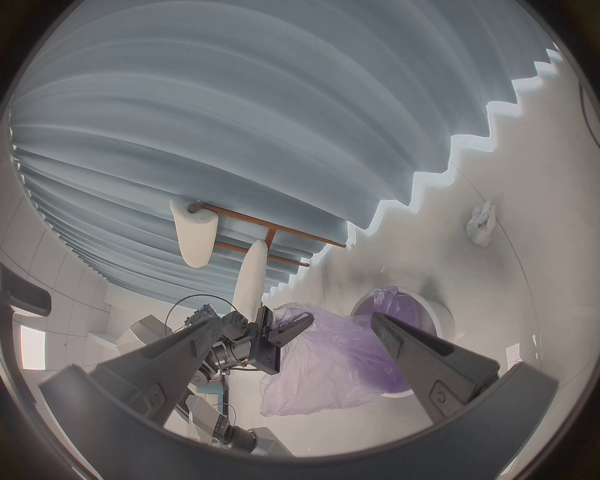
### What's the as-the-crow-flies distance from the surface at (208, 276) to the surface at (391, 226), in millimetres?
1333 millimetres

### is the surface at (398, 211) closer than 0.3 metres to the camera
no

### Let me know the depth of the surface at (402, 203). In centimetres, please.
52.6 centimetres

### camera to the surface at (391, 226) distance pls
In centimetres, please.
59.9 centimetres

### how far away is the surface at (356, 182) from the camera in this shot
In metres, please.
0.568 metres

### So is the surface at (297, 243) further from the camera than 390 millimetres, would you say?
yes

